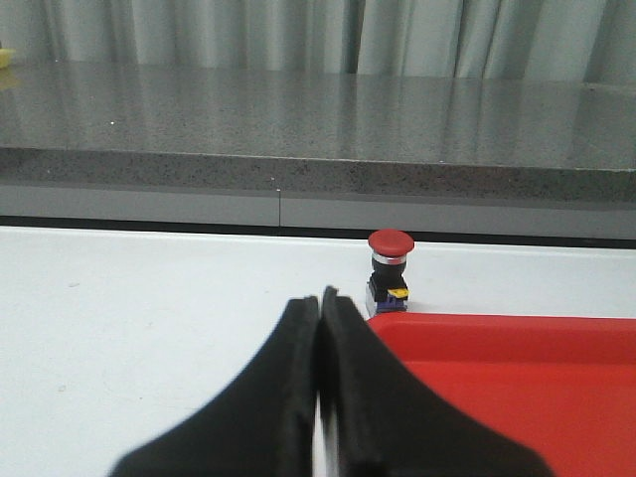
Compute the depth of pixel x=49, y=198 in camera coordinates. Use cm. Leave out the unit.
57.0
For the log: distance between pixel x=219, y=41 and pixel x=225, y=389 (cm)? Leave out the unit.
113.1
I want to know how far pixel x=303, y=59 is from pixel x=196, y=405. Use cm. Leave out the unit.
94.5
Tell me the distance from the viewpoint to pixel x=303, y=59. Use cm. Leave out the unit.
114.2
